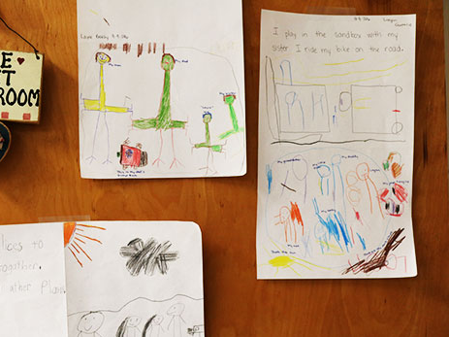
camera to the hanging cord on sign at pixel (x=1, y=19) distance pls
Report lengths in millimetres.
Close to 921 mm.
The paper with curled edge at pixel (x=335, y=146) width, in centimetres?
21.8 cm, roughly.
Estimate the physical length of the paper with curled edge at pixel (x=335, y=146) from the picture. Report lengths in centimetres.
37.0 cm.
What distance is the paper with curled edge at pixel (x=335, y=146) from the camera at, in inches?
I'd say 38.1 in.
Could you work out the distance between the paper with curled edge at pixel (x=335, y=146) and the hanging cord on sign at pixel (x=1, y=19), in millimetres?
~496 mm
